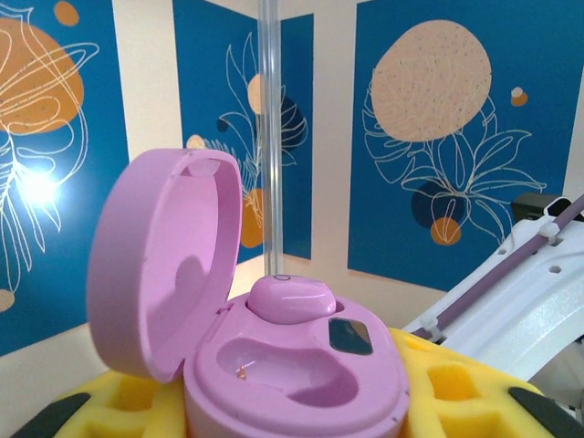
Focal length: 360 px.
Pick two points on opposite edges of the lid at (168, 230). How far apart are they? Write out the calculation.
Real size ≈ 3.7 cm
Opposite edges: (138, 375), (186, 150)
Size in pixels = √((186 - 138)² + (375 - 150)²) = 230 px
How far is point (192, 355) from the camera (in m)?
0.068
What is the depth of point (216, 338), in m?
0.070
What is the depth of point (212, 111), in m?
0.818
